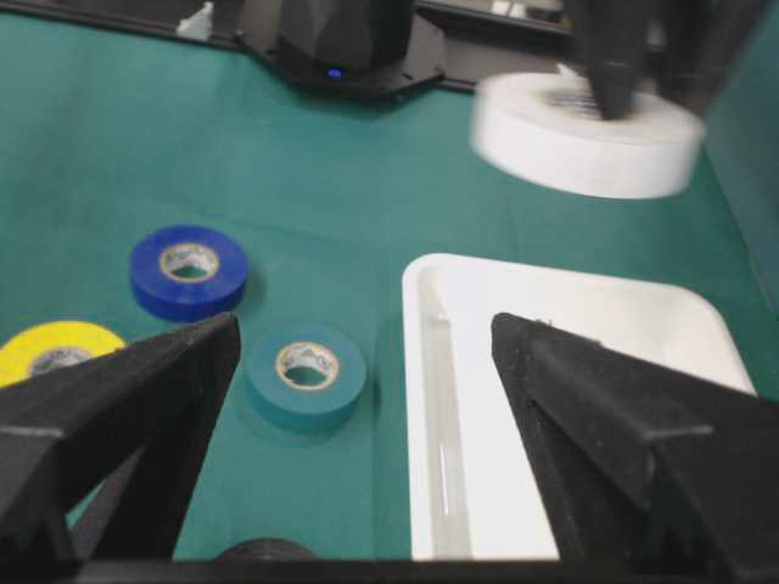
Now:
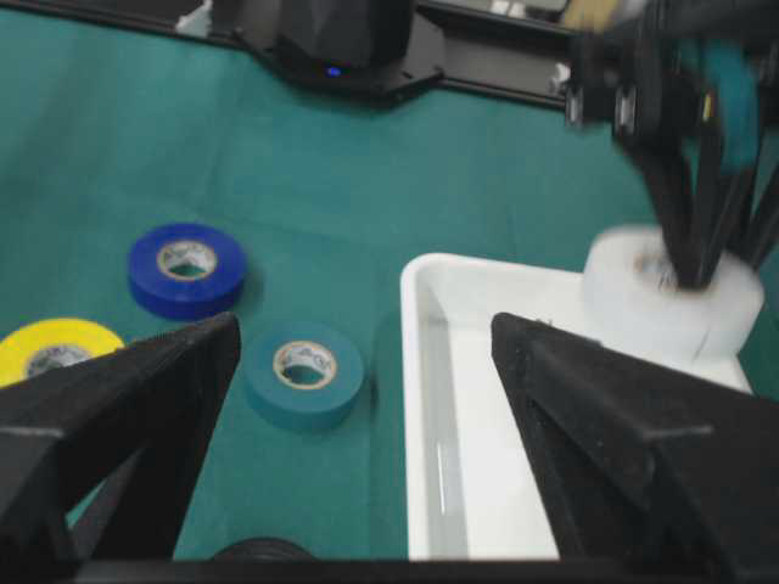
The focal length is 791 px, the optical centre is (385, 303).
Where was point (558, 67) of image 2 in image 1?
[558, 67]
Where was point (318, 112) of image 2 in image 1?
[318, 114]
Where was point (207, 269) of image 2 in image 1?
[209, 271]
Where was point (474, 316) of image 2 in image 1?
[475, 317]
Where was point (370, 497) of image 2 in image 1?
[373, 497]
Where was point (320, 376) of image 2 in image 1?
[323, 377]
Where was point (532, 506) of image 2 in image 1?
[535, 506]
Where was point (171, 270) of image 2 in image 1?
[173, 272]
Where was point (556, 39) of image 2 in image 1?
[556, 39]
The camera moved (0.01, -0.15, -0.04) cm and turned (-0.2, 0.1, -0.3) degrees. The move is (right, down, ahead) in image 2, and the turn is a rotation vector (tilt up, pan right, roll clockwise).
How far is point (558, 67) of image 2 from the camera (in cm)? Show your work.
In image 1: (558, 67)
Lens distortion: small
With the camera's turn undone = (558, 67) rotated by (0.2, -0.1, 0.3) degrees = (558, 65)
Shift in y = 65 - 67 = -2 px, too small to triangulate
Depth ≈ 81.1 cm
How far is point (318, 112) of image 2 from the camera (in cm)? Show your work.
In image 1: (318, 114)
Lens distortion: small
With the camera's turn undone = (318, 114) rotated by (0.2, -0.1, 0.3) degrees = (318, 111)
Shift in y = 111 - 112 = -1 px, too small to triangulate
Depth ≈ 67.0 cm
